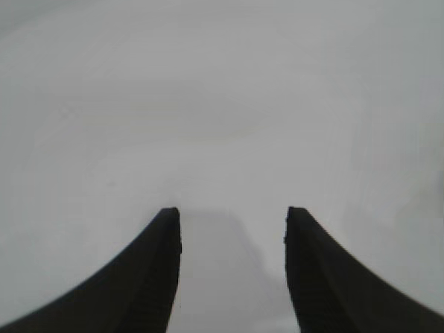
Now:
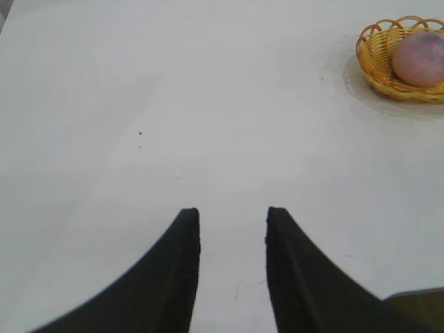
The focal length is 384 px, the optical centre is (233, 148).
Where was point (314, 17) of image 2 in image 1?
[443, 55]
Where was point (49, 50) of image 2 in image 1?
[59, 104]
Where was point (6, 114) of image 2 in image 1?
[14, 220]
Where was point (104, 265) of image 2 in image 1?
out of view
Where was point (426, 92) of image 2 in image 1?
out of view
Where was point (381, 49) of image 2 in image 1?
out of view
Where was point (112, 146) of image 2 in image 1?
hidden
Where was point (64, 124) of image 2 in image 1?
[88, 245]
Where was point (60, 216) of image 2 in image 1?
out of view
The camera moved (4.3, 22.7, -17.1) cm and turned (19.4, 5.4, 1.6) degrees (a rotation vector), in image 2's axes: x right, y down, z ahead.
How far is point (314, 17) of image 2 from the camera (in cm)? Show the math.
Match in image 1: (443, 55)
Lens distortion: small
Corrected for the turn = (443, 55) rotated by (-19.4, -5.4, -1.6) degrees = (393, 183)
Disparity in y = 183 - 17 = 166 px
Pixels from centre = 183 - 148 = 35 px
Depth = (focal length × move down - pixels from centre × move ahead) / disparity = (384 × 22.7 - 35 × (-17.1)) / 166 = (8716.8 - (-598.5)) / 166 = 9315.3 / 166 = 56.1 cm
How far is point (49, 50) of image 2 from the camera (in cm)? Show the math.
Match in image 1: (59, 104)
Lens distortion: small
Corrected for the turn = (59, 104) rotated by (-19.4, -5.4, -1.6) degrees = (9, 243)
Disparity in y = 243 - 50 = 193 px
Pixels from centre = 243 - 148 = 95 px
Depth = (focal length × move down - pixels from centre × move ahead) / disparity = (384 × 22.7 - 95 × (-17.1)) / 193 = (8716.8 - (-1624.5)) / 193 = 10341.3 / 193 = 53.6 cm
